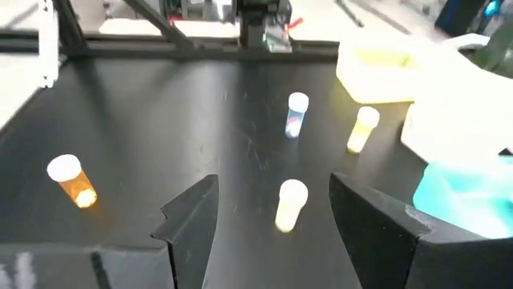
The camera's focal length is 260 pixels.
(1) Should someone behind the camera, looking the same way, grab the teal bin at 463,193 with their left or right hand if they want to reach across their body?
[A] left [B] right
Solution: [A]
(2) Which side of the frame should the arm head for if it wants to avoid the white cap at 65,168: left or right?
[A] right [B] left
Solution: [A]
